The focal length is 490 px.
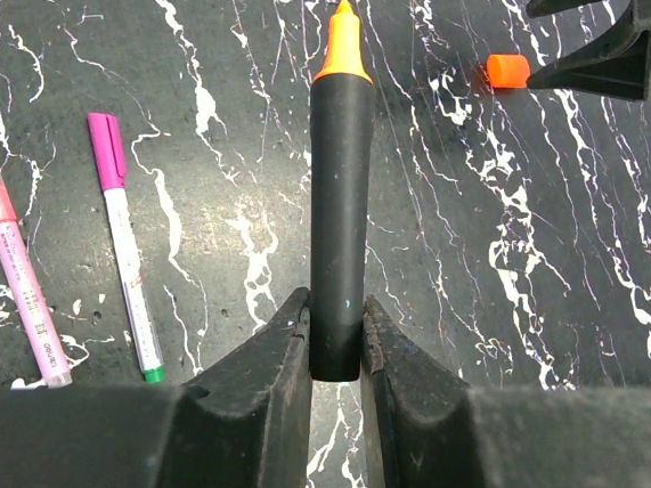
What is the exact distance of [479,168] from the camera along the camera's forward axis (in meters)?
0.372

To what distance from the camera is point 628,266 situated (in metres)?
0.434

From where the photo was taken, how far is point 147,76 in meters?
0.276

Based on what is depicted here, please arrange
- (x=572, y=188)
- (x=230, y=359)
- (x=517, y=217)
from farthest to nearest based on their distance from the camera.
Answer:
(x=572, y=188) > (x=517, y=217) > (x=230, y=359)

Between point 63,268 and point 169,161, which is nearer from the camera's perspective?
point 63,268

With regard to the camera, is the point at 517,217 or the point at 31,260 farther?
the point at 517,217

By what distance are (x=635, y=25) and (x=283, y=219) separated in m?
0.217

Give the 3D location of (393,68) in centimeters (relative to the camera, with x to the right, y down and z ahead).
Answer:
(4.9, -12.5, 35.0)

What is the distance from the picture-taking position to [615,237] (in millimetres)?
430

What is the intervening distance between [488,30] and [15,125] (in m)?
0.344

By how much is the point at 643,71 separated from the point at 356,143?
27.8 cm

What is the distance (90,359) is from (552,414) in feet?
0.834

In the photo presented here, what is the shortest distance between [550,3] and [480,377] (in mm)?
275

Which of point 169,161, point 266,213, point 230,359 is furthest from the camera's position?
point 266,213

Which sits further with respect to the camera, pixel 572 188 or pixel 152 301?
pixel 572 188

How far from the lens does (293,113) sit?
311mm

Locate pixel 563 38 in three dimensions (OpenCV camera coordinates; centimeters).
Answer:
(21.7, -18.8, 43.7)

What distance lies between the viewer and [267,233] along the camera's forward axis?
29.3 centimetres

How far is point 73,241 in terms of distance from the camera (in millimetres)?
250

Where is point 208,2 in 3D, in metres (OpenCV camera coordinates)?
(-0.070, -0.145, 0.296)

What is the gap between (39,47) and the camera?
0.834 ft

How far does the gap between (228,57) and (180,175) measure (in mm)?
80

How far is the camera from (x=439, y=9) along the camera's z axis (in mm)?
377
